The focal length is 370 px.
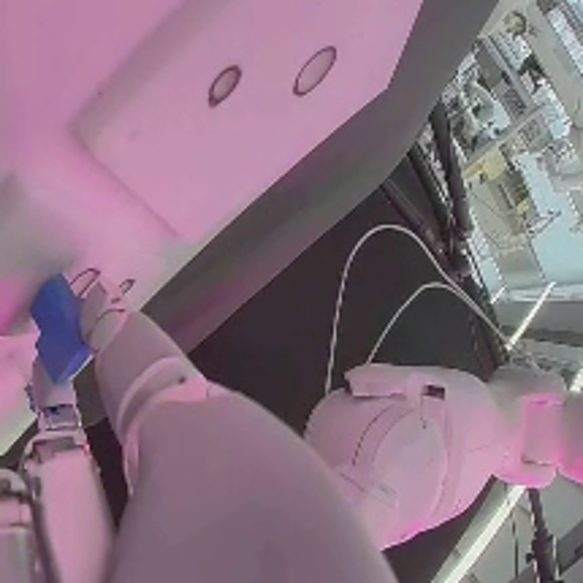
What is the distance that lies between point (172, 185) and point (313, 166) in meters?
0.168

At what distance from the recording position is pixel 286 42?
0.119 m

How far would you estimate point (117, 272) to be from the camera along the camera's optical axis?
0.152m

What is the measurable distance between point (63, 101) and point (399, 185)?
774 mm

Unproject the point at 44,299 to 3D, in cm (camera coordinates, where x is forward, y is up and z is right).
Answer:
(10.7, 0.2, -8.3)

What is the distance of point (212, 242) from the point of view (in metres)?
0.256

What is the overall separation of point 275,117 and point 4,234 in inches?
4.54

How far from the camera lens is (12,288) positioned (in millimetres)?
96

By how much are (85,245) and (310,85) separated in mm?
106

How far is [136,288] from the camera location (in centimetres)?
19.1

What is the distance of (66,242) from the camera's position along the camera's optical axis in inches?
4.26

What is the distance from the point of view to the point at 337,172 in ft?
1.193

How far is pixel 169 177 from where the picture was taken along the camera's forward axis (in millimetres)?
129

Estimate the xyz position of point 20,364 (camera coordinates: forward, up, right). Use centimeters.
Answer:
(14.3, -2.2, -12.9)

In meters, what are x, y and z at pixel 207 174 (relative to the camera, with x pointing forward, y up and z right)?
(0.155, 0.040, -0.033)

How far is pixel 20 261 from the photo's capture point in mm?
93

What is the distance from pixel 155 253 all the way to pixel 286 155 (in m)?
0.087
